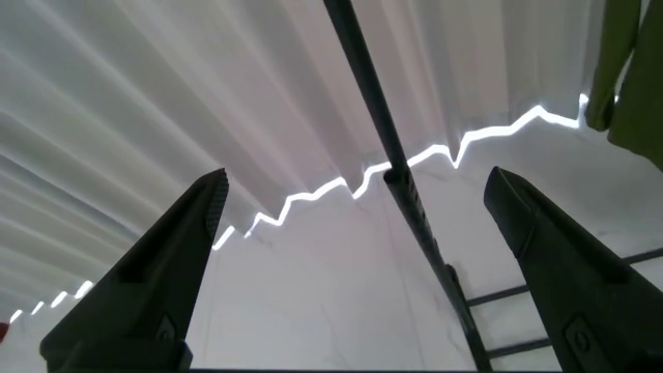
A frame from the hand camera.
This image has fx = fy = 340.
60 cm — is pixel (x=280, y=312) closer than that to the camera? (yes/no)
Answer: no
Looking at this photo, is pixel (x=376, y=206) farther from the camera than pixel (x=543, y=176)? (yes/no)
Answer: yes
How far from the camera would you say pixel (x=207, y=42) is?
Answer: 93.2 cm, roughly.
From where this photo was taken, how far away is pixel (x=121, y=110)?
Answer: The depth is 103.5 cm.
What depth would a depth sensor at the camera report for pixel (x=236, y=121)?
Answer: Pixel (x=236, y=121) sits about 114.4 cm away.
Tell me the distance from the camera to pixel (x=391, y=52).
Answer: It's about 102.1 cm away.
Q: distance between pixel (x=543, y=176) and pixel (x=376, y=206)?
Answer: Approximately 59.3 cm.
